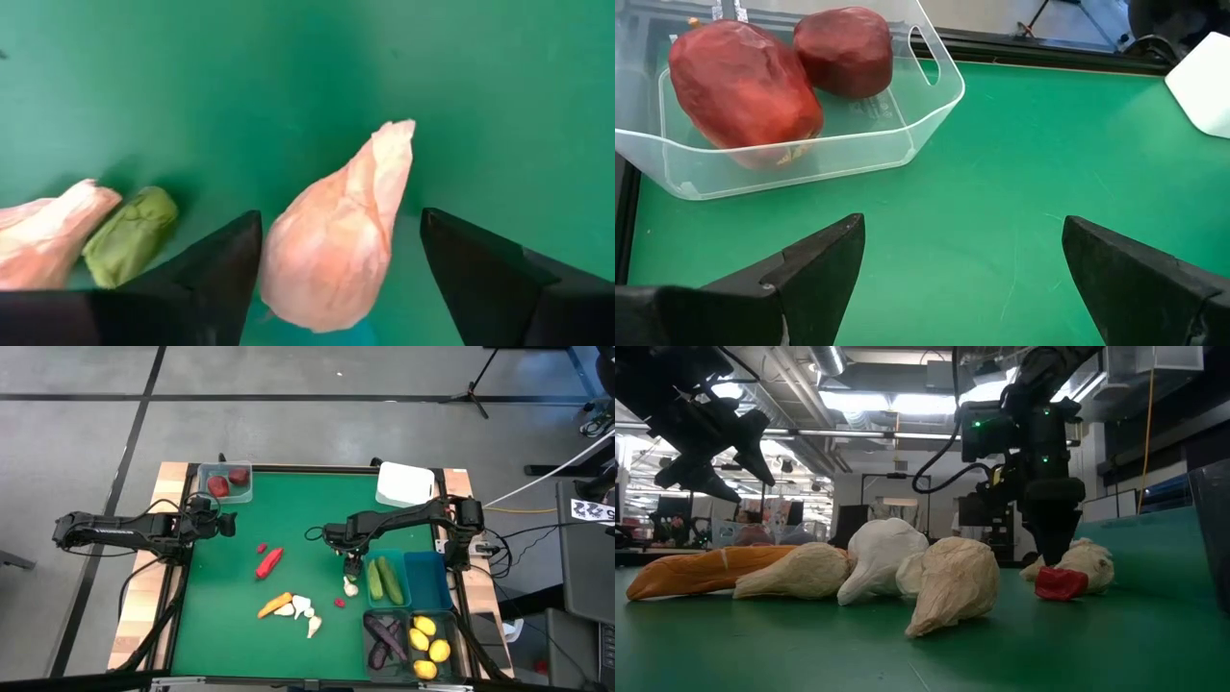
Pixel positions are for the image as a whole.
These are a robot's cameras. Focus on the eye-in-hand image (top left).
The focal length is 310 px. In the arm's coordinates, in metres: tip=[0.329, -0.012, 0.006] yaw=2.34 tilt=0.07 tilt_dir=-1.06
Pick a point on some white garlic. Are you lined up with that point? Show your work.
White garlic: pixel (336, 240)
Going straight down, the gripper lands at: (337, 226)
Gap right in the image ≈ 0.000 m
Gap up in the image ≈ 0.007 m (as if seen from straight overhead; perspective puts the point's pixel below the landing spot)
Image right, in the arm's axes = (cos(yaw), sin(yaw)) = (cos(2.34), sin(2.34)) = (-0.696, 0.718)
Image up, in the arm's axes = (-sin(yaw), cos(yaw)) = (-0.718, -0.696)
Move = gap right × image right + gap up × image up = 0.000 × (-0.696, 0.718) + 0.007 × (-0.718, -0.696) = (-0.005, -0.005) m
Target = tip + move = (0.329, -0.012) + (-0.005, -0.005) = (0.324, -0.017) m
Length of the move = √((-0.005)² + (-0.005)²) = 0.007 m
Lined up (within 0.02 m)? 0.007 < 0.02, so yes
